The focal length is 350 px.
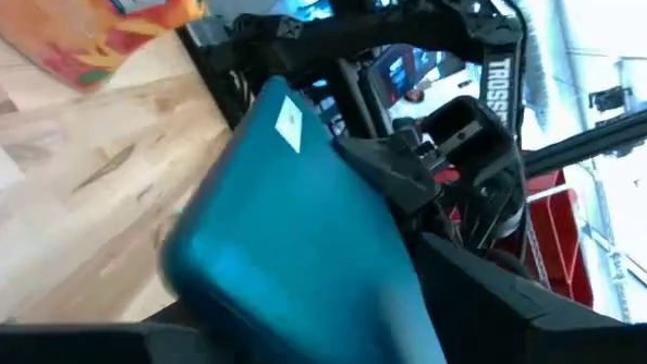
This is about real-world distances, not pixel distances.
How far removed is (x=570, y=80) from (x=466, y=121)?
13.196 ft

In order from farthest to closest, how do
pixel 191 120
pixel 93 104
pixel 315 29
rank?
pixel 315 29 → pixel 191 120 → pixel 93 104

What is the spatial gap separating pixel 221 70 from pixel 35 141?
1.122 feet

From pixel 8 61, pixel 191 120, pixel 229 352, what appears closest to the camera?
pixel 229 352

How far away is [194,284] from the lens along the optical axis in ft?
0.174

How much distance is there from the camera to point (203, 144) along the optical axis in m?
0.473

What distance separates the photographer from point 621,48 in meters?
3.241

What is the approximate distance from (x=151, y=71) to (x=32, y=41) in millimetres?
138

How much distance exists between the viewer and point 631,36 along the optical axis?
3184mm

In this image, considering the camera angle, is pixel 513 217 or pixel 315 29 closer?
pixel 513 217

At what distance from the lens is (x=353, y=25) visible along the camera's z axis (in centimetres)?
49.4

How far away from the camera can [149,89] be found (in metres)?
0.411

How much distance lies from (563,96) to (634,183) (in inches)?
41.05

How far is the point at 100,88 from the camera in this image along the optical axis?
13.47 inches

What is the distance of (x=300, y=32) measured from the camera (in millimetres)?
529

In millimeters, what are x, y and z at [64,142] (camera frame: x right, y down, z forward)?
(-212, -33, 287)

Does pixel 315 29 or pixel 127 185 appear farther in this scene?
pixel 315 29

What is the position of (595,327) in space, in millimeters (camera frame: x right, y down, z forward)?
(37, 20, 47)

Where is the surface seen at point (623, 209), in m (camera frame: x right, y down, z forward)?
(2.880, 0.266, 3.335)

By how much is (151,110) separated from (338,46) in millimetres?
270

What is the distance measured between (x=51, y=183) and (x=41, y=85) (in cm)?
8.6

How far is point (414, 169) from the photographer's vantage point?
0.251m

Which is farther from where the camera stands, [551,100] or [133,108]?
[551,100]
